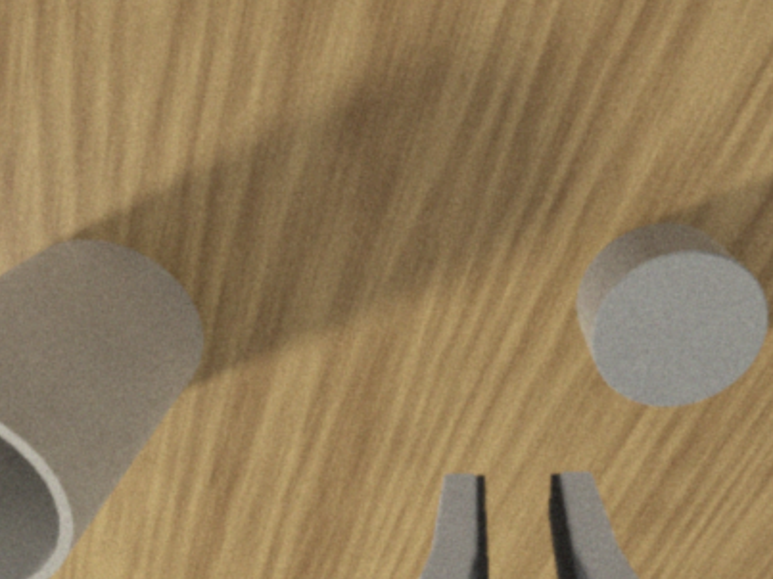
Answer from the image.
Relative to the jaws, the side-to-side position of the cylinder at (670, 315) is two inches right.
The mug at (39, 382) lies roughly five inches from the fingertips.
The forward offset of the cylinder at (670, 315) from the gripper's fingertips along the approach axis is three inches.
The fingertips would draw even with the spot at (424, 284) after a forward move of four inches.
